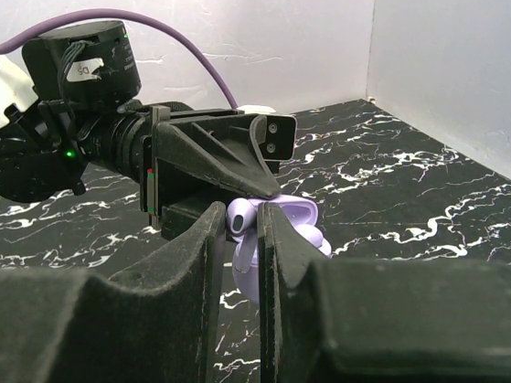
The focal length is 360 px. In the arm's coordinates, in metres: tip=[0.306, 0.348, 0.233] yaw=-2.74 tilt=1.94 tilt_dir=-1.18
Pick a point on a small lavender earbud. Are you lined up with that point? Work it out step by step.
Small lavender earbud: pixel (241, 216)
Spot straight below the gripper: (242, 207)
Offset right in the picture ≈ 0.000 m
Offset up in the picture ≈ -0.005 m
Picture right, in the arm's axes = (cos(yaw), sin(yaw)) = (cos(-2.74), sin(-2.74)) = (-0.920, -0.391)
Picture up, in the arm's axes = (-sin(yaw), cos(yaw)) = (0.391, -0.920)
Move = offset right * picture right + offset up * picture up = 0.000 * (-0.920, -0.391) + (-0.005) * (0.391, -0.920) = (-0.002, 0.005) m
Target = tip + move = (0.306, 0.348) + (-0.002, 0.005) = (0.304, 0.353) m
Length of the move = sqrt((-0.002)^2 + 0.005^2) = 0.005 m
Lined up (within 0.02 m)? 0.005 < 0.02, so yes
